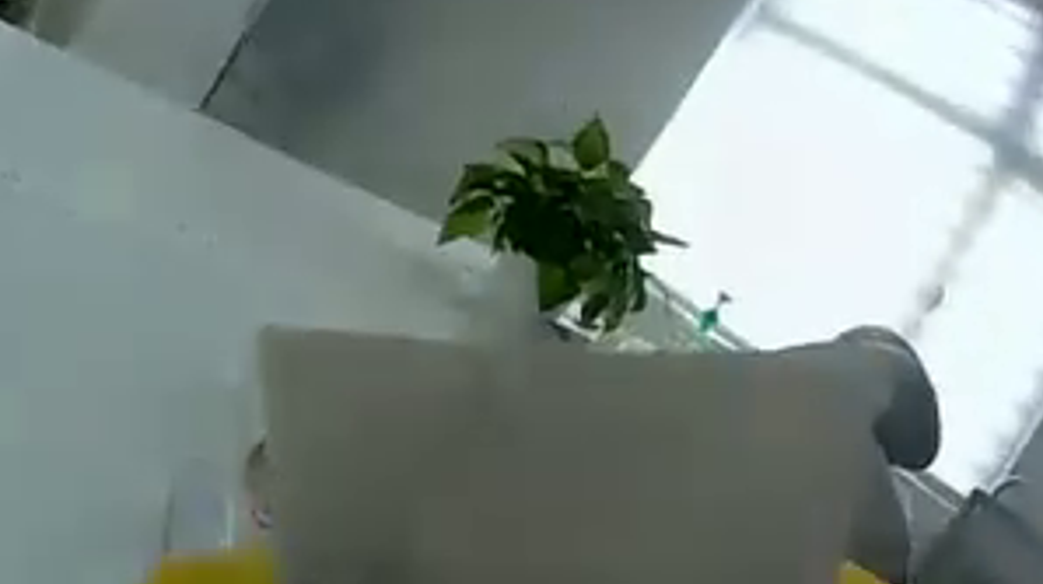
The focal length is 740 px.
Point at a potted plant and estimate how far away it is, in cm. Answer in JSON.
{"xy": [565, 208], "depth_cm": 116.5}
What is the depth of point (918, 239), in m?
2.299
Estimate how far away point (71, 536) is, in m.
0.258
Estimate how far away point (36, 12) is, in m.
2.151
